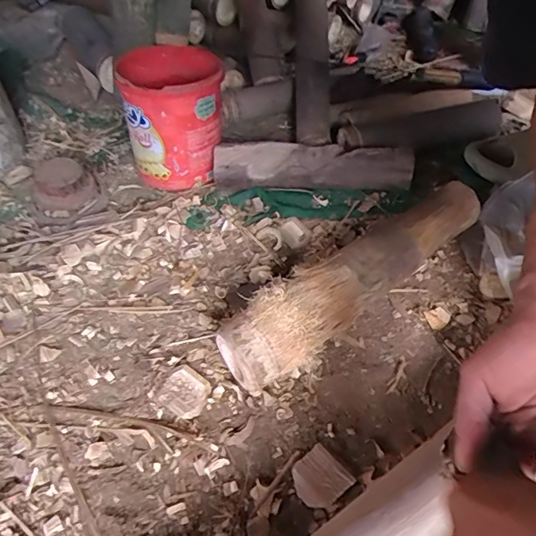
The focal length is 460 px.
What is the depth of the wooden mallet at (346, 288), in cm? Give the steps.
Edge pixels: (231, 374), (460, 182)
Physical span ≈ 33.8 cm
Span in the image = sqrt((460 - 231)^2 + (374 - 182)^2) = 299 px
Distance from the camera = focal length * physical span / span in the image = 460 * 33.8 / 299 = 52.0 cm
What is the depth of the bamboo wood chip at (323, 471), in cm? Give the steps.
Edge pixels: (297, 461), (335, 501)
Physical span ≈ 5.0 cm
Span in the image = sqrt((335 - 297)^2 + (501 - 461)^2) = 55 px
Distance from the camera = focal length * physical span / span in the image = 460 * 5.0 / 55 = 41.8 cm
